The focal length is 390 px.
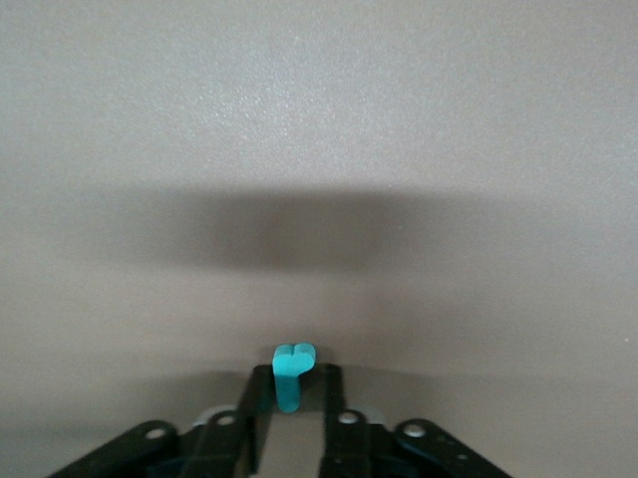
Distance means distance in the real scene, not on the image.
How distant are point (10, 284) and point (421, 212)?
0.519ft

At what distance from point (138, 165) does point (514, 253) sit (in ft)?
0.48

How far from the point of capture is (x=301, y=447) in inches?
6.40

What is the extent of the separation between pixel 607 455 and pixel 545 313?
0.07 m

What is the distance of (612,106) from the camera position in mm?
139

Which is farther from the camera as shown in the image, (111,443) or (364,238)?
(364,238)

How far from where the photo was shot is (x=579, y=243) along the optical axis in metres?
0.15

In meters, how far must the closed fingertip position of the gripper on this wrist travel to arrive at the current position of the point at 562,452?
0.12

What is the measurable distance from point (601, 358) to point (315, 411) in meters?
0.12

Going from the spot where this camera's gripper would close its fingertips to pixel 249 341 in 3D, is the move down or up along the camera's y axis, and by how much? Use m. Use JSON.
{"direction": "up", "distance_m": 0.023}

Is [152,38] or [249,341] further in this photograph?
[249,341]

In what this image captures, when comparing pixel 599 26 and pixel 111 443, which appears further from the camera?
pixel 599 26

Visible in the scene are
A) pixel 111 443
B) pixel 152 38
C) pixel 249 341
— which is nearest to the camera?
pixel 111 443

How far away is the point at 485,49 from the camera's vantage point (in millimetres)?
134

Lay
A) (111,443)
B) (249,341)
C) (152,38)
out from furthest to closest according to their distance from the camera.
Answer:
1. (249,341)
2. (152,38)
3. (111,443)

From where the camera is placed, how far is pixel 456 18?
0.433ft

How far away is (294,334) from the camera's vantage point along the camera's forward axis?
0.502ft

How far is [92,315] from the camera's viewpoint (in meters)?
0.15

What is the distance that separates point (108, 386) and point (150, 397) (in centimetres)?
1.7

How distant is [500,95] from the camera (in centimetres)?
13.8

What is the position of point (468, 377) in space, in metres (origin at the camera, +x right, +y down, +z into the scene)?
(0.060, 0.056, 0.158)

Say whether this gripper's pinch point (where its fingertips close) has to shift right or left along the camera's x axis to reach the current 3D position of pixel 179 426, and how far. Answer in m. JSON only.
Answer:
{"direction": "left", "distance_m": 0.049}

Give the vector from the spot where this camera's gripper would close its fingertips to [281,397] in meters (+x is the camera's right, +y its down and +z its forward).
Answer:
(-0.006, -0.002, -0.013)

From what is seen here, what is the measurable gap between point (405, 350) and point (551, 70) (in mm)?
117

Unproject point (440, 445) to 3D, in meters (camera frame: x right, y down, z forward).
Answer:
(0.031, 0.054, 0.102)

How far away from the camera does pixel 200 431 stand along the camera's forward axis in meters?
0.12

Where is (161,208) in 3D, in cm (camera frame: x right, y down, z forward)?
(-5.9, -1.3, 14.2)
